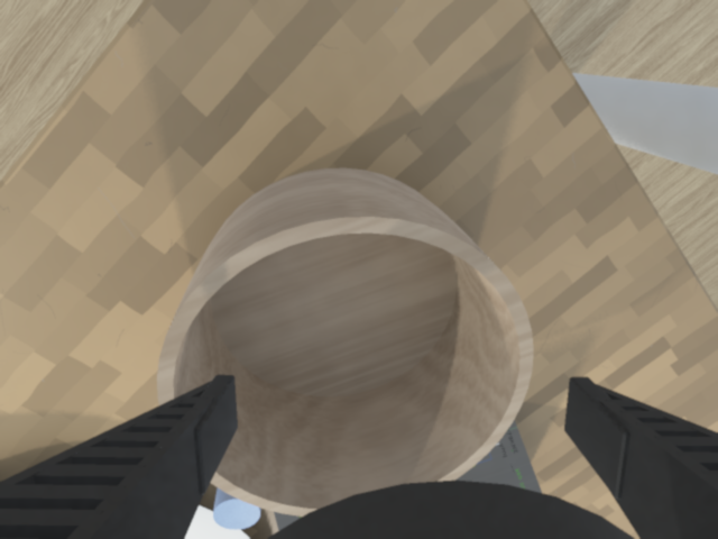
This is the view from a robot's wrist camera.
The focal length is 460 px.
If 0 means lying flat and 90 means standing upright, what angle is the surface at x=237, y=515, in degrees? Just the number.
0
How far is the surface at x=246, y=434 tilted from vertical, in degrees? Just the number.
1
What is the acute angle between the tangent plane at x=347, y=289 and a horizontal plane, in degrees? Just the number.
0
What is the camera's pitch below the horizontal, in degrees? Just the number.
63
